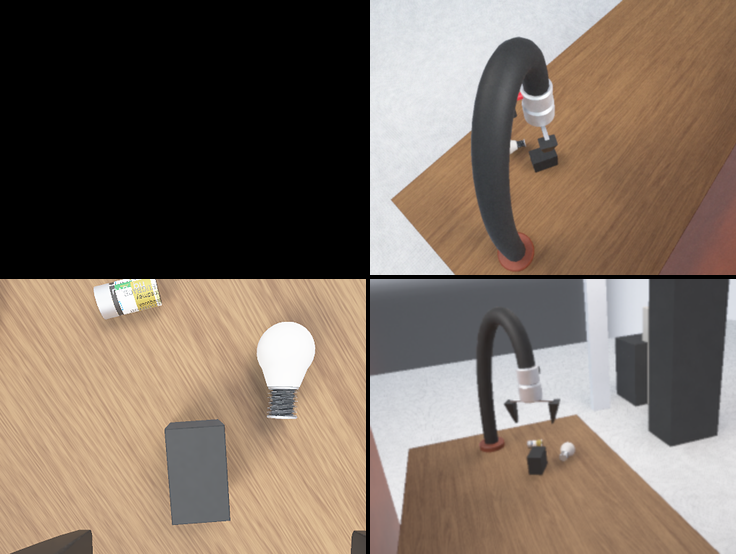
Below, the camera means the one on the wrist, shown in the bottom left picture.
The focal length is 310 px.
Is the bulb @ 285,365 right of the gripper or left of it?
Right
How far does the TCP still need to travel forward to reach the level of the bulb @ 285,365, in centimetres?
12.1 centimetres
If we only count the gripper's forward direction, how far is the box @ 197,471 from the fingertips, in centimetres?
9.9 centimetres
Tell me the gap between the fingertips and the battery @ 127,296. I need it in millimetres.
206 millimetres
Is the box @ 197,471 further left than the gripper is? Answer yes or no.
Yes
